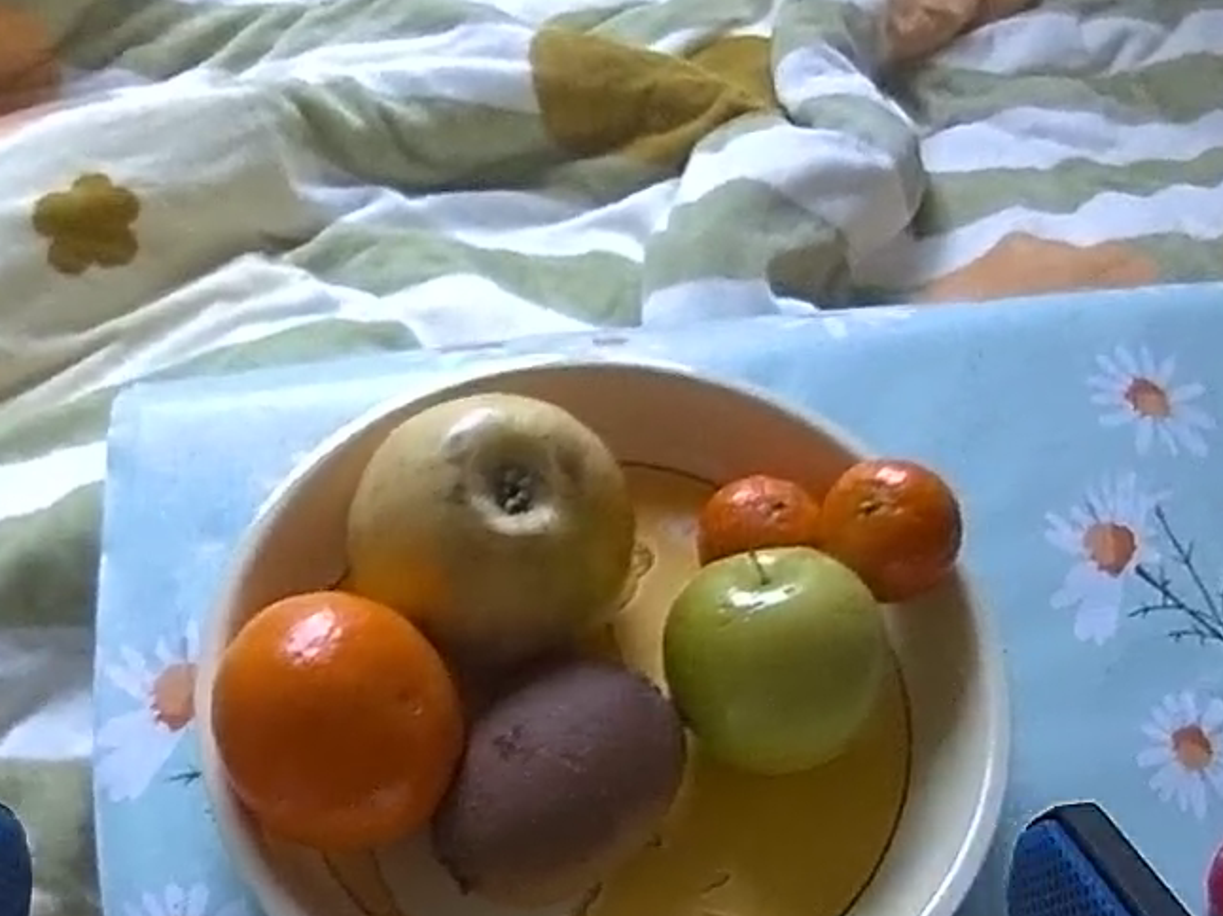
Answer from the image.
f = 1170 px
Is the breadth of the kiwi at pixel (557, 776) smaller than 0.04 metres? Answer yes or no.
no
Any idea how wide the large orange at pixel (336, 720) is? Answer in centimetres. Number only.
5.3
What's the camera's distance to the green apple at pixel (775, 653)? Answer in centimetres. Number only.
25.6
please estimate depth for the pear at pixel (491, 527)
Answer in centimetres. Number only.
26.5
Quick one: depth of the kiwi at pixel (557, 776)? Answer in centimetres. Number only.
25.0
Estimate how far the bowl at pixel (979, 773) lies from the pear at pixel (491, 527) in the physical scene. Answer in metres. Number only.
0.131
